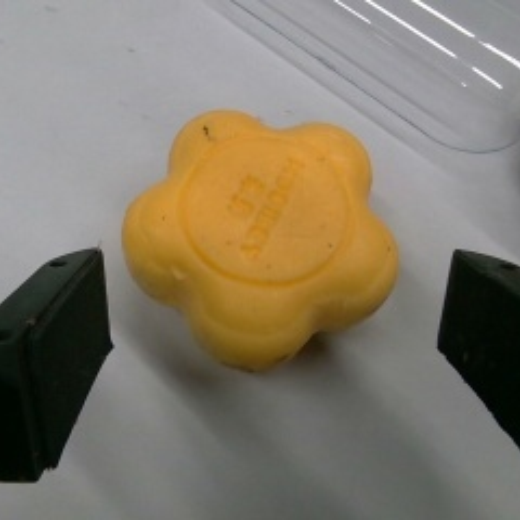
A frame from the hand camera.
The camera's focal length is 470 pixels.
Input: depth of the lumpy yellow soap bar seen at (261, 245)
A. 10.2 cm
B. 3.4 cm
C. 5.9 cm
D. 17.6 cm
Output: A. 10.2 cm
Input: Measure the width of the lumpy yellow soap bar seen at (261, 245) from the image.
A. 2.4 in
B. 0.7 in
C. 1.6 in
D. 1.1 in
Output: A. 2.4 in
